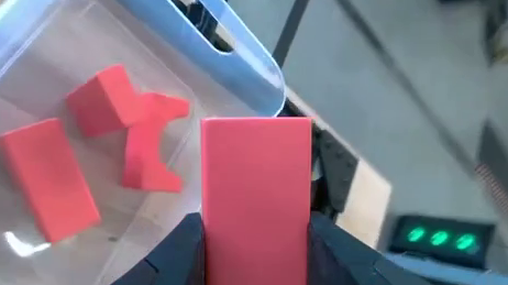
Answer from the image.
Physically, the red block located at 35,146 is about 61 millimetres in length.
